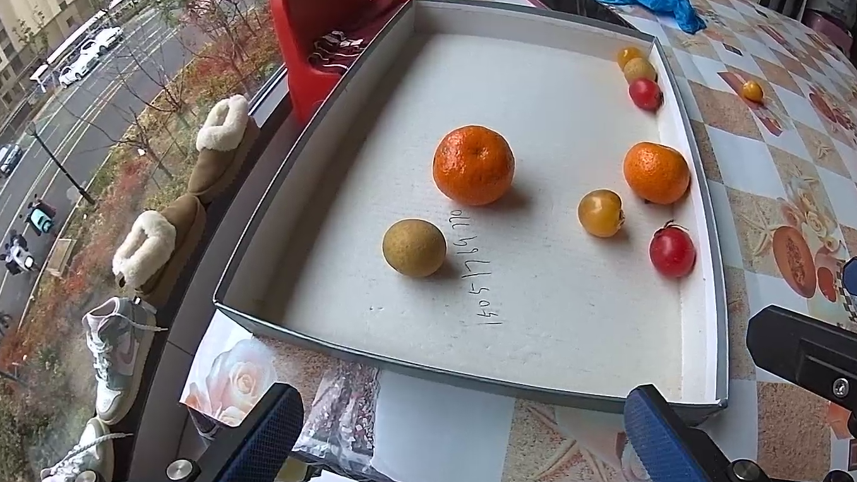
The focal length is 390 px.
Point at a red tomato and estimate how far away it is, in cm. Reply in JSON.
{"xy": [671, 249], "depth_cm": 16.6}
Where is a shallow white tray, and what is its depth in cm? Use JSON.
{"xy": [587, 323], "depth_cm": 16.7}
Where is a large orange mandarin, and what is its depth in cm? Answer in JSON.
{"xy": [475, 163], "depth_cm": 17.0}
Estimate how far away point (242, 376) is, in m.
0.159
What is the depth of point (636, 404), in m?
0.102
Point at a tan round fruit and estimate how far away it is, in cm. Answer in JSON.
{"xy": [412, 246], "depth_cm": 15.9}
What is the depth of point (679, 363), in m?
0.158
